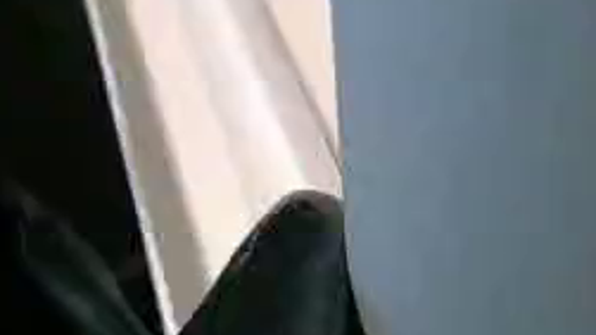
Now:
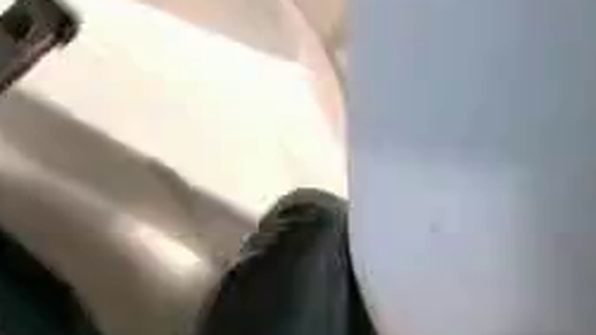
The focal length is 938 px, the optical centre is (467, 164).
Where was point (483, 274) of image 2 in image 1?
moved
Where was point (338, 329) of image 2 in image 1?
on the gripper
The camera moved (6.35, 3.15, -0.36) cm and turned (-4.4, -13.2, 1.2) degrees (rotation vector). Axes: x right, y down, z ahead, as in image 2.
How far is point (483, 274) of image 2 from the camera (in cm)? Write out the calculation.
In image 1: it moved, so can't triangulate
Depth ≈ 6.2 cm
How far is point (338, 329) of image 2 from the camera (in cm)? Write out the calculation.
In image 1: it moves with the camera, so can't triangulate
Depth ≈ 6.8 cm
